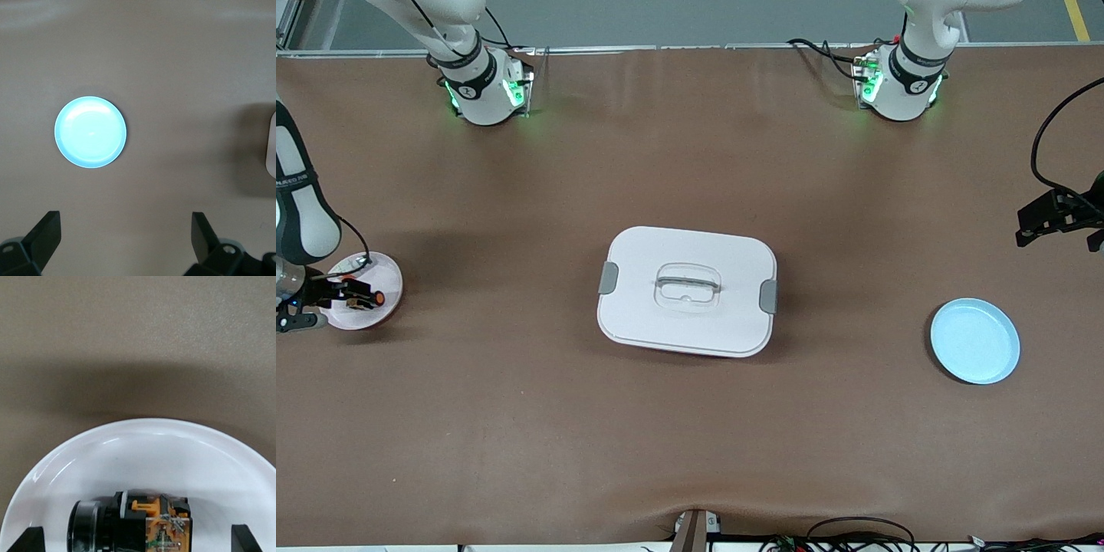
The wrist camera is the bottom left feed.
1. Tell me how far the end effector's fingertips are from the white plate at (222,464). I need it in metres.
Straight-line range from the fingertips to the white plate at (222,464): 0.061 metres.
